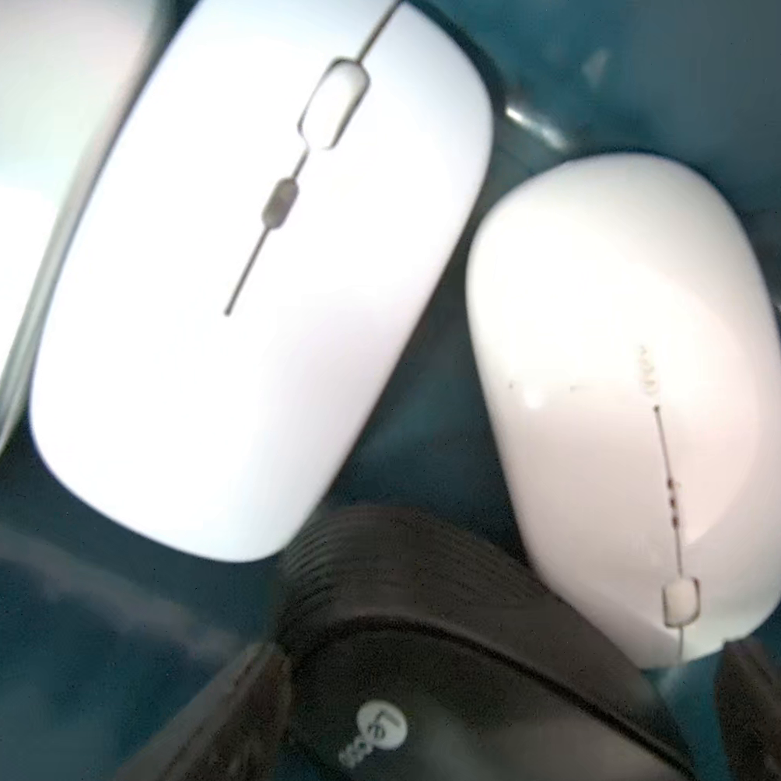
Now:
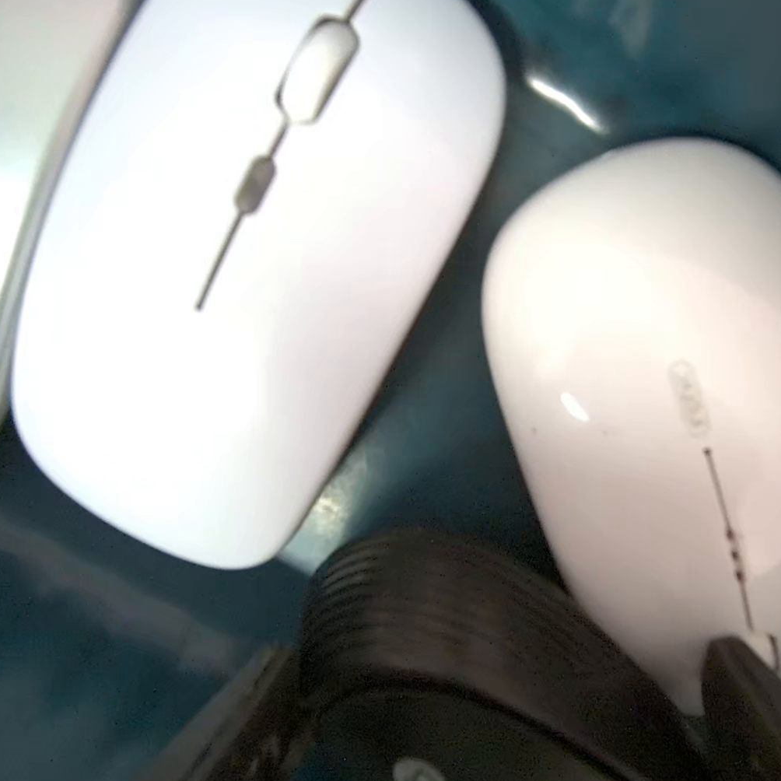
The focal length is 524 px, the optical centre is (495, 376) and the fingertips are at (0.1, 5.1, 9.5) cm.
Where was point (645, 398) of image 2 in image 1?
[606, 363]
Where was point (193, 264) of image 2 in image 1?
[221, 273]
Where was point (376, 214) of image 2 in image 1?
[385, 227]
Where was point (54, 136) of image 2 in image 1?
[83, 163]
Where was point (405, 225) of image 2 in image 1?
[410, 236]
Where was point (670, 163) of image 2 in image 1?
[629, 181]
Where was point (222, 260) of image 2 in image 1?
[249, 269]
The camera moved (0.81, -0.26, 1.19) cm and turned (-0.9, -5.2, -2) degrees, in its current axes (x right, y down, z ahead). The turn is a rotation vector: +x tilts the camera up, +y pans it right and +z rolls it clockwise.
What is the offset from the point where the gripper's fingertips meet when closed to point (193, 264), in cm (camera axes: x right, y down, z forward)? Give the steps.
Same point in image 1: (221, 273)
Lens distortion: small
Corrected for the turn = (221, 273) rotated by (0.9, 5.2, 2) degrees = (282, 261)
Shift in x = 282 - 193 = 89 px
Pixels from centre = 282 - 495 = -213 px
Depth = (focal length · move right - pixels from centre · move ahead) / shift = (524 · 0.81 - (-213) · 1.19) / 89 = (424.44 - (-253.47)) / 89 = 677.91 / 89 = 7.6 cm
Right of the camera = (x - centre x) · depth / focal length = (193 - 495) · 7.6 / 524 = -4.4 cm
Down from the camera = (y - centre y) · depth / focal length = (264 - 376) · 7.6 / 524 = -1.6 cm
Offset = (right, down, depth) - fingertips = (-4.4, -1.6, 7.6) - (0.1, 5.1, 9.5) = (-4.5, -6.7, -1.9) cm
If I closed now, would that point be between the fingertips? no
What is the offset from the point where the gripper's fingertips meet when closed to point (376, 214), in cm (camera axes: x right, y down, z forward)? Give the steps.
Same point in image 1: (385, 227)
Lens distortion: small
Corrected for the turn = (385, 227) rotated by (0.9, 5.2, 2) degrees = (439, 217)
Shift in x = 439 - 376 = 63 px
Pixels from centre = 439 - 495 = -56 px
Depth = (focal length · move right - pixels from centre · move ahead) / shift = (524 · 0.81 - (-56) · 1.19) / 63 = (424.44 - (-66.64)) / 63 = 491.08 / 63 = 7.8 cm
Right of the camera ≈ -1.8 cm
Down from the camera ≈ -2.2 cm
Offset = (right, down, depth) - fingertips = (-1.8, -2.2, 7.8) - (0.1, 5.1, 9.5) = (-1.9, -7.3, -1.7) cm
If I closed now, would that point be between the fingertips? no
